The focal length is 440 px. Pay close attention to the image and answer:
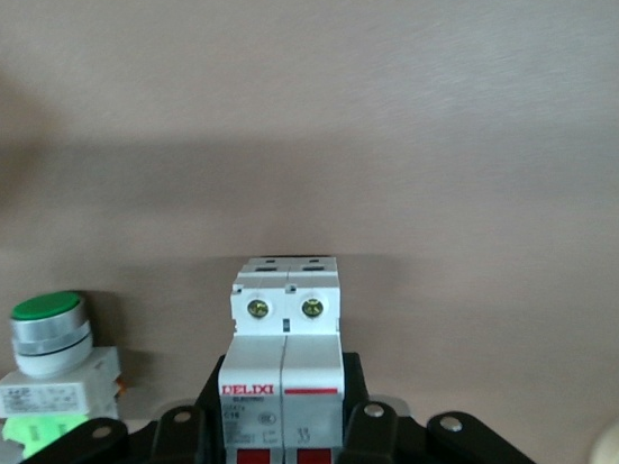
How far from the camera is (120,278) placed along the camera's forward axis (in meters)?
0.194

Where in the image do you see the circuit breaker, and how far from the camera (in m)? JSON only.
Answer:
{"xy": [287, 351], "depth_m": 0.137}

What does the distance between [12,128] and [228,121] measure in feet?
0.295

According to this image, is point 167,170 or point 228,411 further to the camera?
point 167,170

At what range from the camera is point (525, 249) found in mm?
185

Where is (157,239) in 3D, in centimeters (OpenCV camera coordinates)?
(-6.5, 0.3, 18.9)

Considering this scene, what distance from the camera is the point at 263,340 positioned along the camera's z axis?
0.469 feet

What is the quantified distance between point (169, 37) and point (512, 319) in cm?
18.8

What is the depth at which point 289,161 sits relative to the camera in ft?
0.586

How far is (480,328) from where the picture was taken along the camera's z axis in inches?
7.66

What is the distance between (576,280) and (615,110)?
0.072 m

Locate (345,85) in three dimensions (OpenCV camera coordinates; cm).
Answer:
(1.4, -5.8, 17.1)

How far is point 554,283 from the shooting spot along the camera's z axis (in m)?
0.188

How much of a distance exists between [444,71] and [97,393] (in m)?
0.194

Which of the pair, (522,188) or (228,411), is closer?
(228,411)

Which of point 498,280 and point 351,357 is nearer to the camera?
point 351,357

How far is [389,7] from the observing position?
6.41 inches

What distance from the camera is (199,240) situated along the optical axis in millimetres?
188
